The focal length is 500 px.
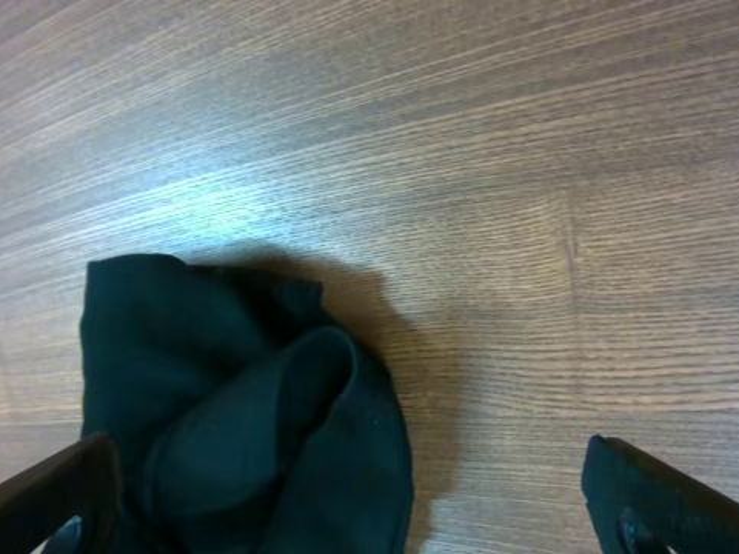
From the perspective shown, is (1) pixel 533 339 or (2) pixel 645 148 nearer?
(2) pixel 645 148

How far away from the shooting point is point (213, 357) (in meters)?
0.260

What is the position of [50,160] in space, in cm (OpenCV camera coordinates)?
(-23.1, -8.4, 35.5)

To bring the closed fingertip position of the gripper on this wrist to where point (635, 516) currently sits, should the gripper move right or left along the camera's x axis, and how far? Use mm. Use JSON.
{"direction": "right", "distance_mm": 44}

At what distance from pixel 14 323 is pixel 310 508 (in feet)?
1.033

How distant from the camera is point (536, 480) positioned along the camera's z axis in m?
0.241

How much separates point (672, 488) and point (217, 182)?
0.907 feet

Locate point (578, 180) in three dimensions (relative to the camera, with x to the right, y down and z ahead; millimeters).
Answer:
(91, -42, 219)

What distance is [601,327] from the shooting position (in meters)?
0.222

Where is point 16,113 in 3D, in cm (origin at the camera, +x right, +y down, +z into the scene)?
(-26.4, -12.2, 36.5)

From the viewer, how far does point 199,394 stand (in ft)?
0.841

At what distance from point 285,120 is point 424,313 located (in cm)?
13.0

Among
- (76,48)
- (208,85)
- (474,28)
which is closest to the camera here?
(474,28)

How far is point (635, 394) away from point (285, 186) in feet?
0.662

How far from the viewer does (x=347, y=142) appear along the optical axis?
26.1 cm

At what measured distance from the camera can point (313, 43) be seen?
0.262 meters

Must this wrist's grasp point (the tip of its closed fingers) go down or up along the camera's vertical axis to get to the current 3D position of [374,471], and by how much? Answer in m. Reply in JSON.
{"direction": "down", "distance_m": 0.058}

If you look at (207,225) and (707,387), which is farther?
(207,225)

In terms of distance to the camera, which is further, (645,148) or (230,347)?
(230,347)

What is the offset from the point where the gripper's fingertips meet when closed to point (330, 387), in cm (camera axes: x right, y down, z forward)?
(-1.8, 1.9, 15.0)

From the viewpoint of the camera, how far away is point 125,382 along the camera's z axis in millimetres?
255

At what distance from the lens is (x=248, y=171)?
0.288 m

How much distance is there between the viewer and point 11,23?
0.356m

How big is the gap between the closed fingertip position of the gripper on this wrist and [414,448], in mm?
180

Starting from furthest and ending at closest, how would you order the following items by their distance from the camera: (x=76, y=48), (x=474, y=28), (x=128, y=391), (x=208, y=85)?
(x=76, y=48), (x=208, y=85), (x=128, y=391), (x=474, y=28)

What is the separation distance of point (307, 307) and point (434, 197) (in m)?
0.091

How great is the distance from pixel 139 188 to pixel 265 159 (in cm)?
10.1
